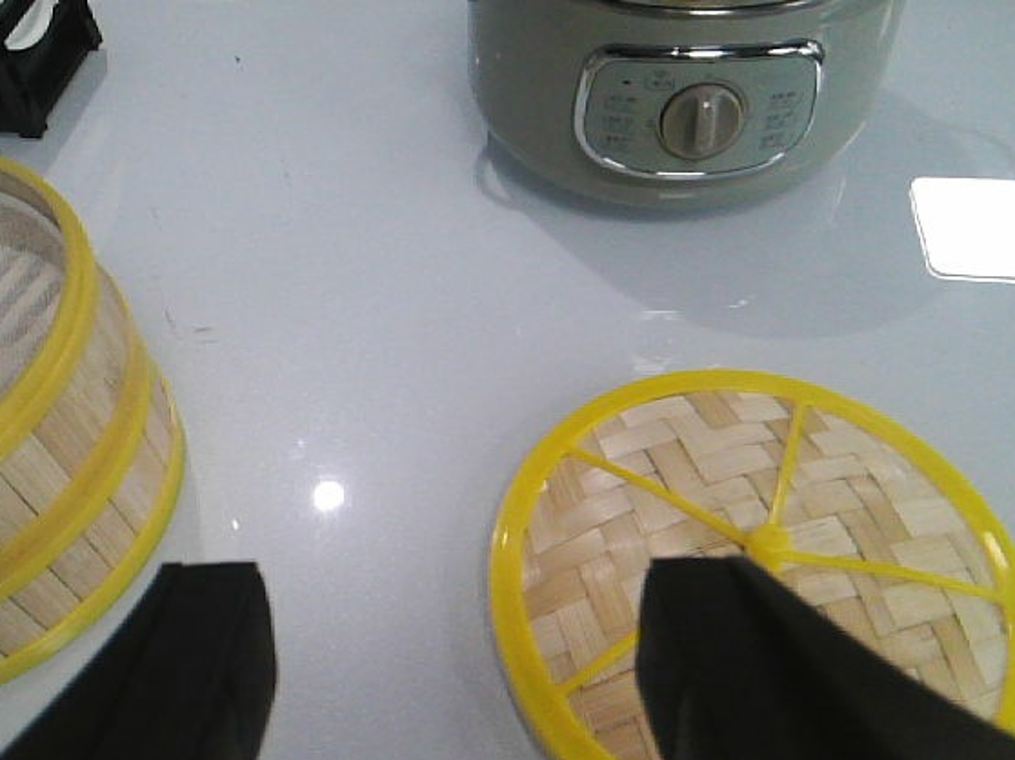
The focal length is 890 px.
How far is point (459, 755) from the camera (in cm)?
35.7
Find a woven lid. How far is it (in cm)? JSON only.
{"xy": [772, 470], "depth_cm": 39.1}
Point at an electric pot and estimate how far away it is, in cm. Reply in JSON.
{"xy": [683, 90], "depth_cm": 43.9}
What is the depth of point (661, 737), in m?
0.103
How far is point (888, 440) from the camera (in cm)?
40.9
